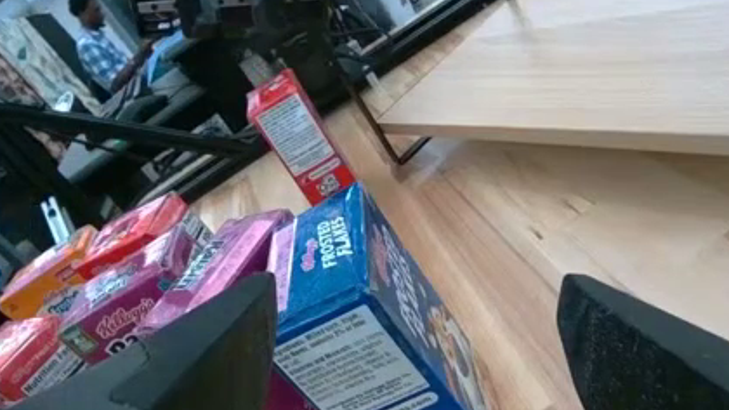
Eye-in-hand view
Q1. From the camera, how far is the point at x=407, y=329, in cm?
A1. 18

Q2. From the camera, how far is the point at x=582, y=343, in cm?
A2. 10

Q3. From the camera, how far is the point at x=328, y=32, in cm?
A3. 57

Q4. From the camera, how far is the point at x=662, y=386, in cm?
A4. 7

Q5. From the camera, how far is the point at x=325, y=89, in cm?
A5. 70

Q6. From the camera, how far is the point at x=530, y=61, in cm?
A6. 41

